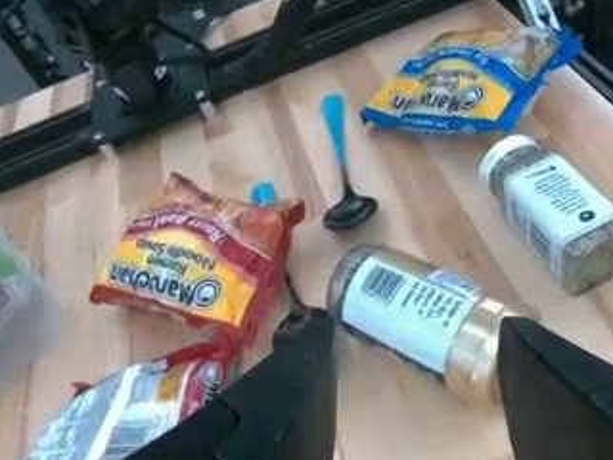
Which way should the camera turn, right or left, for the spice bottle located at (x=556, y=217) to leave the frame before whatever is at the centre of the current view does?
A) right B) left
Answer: B
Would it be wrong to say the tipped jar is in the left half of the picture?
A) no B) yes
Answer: B
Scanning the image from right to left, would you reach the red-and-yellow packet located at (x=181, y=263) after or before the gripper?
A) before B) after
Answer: B
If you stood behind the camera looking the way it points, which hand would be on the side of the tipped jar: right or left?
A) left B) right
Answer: B
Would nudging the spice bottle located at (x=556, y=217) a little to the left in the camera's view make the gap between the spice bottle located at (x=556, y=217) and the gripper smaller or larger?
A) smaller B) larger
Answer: A
